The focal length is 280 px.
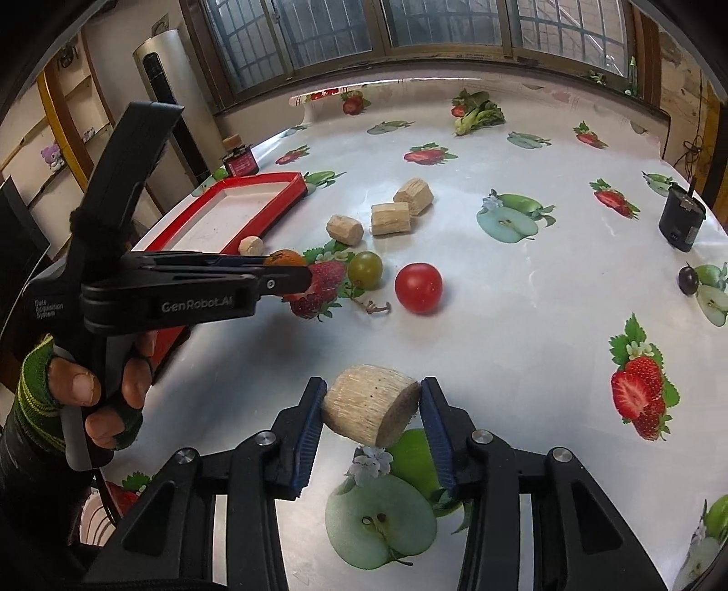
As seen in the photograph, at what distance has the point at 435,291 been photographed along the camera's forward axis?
17.5 centimetres

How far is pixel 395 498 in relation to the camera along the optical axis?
0.405ft

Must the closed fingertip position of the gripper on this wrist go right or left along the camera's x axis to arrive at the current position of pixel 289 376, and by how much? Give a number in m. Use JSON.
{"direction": "left", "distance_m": 0.057}

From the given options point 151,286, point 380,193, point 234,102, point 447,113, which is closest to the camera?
point 151,286

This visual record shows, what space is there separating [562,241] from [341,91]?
21.71 inches

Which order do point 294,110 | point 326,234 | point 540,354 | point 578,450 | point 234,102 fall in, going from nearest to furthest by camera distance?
point 578,450 < point 540,354 < point 326,234 < point 294,110 < point 234,102

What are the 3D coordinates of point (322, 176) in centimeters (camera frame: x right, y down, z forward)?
(-7.0, -19.5, 36.0)

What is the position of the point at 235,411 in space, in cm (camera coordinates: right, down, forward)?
(-9.5, 6.9, 17.1)

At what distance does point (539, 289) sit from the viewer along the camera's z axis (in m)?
0.181

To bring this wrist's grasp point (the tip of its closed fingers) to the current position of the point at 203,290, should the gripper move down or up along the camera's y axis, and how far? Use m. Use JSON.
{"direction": "up", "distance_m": 0.046}

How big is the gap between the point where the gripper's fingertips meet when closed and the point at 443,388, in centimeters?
5.0

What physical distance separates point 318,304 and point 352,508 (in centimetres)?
14.6

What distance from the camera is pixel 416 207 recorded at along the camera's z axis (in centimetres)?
25.1

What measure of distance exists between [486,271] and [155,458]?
0.307 metres

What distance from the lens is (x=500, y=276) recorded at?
0.196 m

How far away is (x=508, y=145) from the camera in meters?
0.340

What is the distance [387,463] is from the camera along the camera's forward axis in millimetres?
136

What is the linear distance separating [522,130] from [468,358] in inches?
18.96

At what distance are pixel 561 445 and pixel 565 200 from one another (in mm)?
260

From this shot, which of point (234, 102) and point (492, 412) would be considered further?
point (234, 102)

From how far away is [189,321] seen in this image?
95 millimetres

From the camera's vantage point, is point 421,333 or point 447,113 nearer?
point 421,333

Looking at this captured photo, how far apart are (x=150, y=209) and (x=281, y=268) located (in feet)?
7.504

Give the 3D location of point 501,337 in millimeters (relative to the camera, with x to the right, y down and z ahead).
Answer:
(84, 16, 167)

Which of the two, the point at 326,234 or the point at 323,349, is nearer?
the point at 323,349

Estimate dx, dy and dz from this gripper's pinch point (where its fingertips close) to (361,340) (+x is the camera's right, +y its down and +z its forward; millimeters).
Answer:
(-8, -18, 58)

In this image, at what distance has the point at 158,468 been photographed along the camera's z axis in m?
0.147
